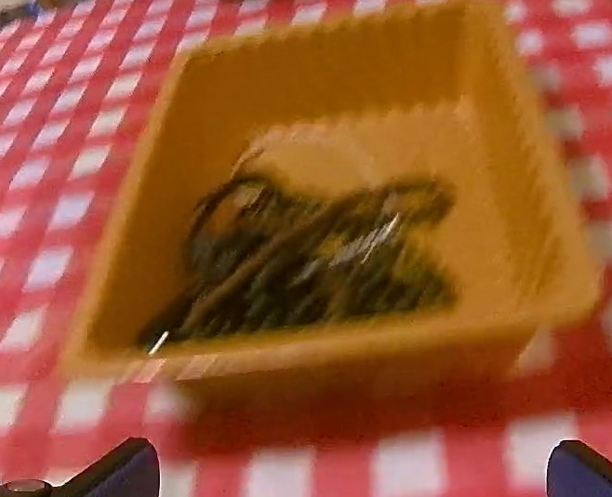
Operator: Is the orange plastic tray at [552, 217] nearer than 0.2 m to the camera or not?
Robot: No
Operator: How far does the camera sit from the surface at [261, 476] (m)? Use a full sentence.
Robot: Judging by eye, the surface at [261, 476] is 0.286 m from the camera.
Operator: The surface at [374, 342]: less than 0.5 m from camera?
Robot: Yes
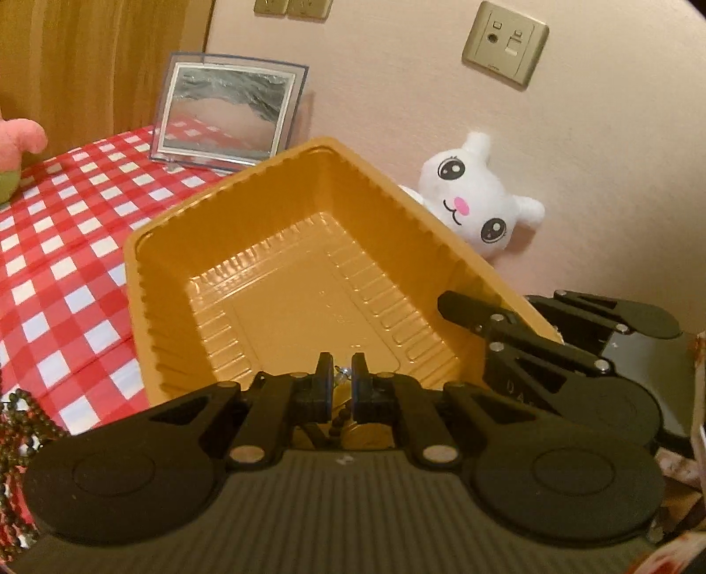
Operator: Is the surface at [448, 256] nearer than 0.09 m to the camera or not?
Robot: No
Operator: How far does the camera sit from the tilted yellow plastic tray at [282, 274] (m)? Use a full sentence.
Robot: Judging by eye, the tilted yellow plastic tray at [282, 274] is 0.283 m from the camera.
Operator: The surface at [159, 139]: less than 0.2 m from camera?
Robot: No
